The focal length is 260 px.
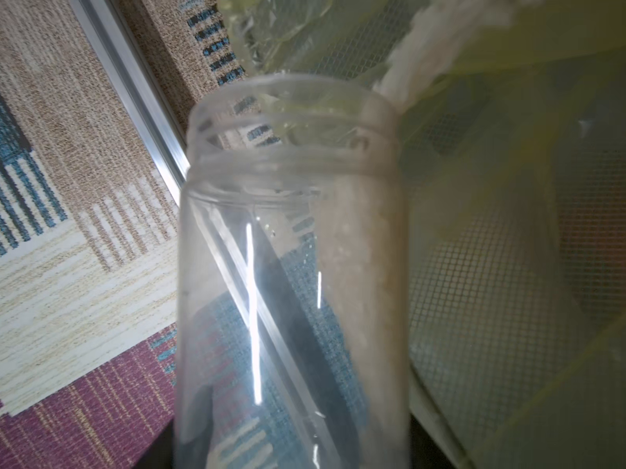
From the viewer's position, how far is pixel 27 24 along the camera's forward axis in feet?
0.738

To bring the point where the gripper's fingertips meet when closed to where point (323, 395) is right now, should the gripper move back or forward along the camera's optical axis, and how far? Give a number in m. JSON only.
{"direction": "forward", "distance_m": 0.026}

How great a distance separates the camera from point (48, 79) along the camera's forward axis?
0.768ft

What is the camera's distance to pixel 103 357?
0.275 meters

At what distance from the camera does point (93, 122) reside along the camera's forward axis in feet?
0.805

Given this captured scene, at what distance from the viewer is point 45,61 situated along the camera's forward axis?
0.231 m

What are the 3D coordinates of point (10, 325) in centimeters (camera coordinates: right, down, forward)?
(-31.7, 9.0, 25.6)

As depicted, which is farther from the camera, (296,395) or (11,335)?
(11,335)

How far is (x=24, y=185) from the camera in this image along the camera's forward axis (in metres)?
0.242

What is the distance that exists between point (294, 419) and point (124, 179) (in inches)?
10.20

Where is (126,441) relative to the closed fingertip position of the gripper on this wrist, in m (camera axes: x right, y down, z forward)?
(-0.206, 0.172, 0.193)

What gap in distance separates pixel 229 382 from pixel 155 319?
8.14 inches

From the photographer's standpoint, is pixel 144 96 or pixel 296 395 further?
pixel 144 96

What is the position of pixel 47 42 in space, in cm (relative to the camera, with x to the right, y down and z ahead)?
(-25.4, -17.3, 22.9)

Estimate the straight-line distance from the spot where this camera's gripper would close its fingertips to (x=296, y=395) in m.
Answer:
0.058

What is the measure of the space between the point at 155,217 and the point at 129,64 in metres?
0.142

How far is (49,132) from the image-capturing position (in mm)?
240

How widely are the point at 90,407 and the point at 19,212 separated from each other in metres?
0.210

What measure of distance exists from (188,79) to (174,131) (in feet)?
0.167

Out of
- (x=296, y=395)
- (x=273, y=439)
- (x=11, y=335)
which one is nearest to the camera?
(x=273, y=439)

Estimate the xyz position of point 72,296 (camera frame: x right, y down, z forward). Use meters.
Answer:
(-0.254, 0.061, 0.262)

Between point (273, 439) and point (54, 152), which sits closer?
point (273, 439)

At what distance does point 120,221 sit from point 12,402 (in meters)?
0.221

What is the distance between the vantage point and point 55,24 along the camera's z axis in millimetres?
228

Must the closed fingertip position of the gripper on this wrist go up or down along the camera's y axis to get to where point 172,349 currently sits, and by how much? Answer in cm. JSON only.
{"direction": "down", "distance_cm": 7.3}

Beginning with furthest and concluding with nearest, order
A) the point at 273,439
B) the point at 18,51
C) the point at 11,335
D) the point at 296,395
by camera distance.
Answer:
the point at 11,335 → the point at 18,51 → the point at 296,395 → the point at 273,439

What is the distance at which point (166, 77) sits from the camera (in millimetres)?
252
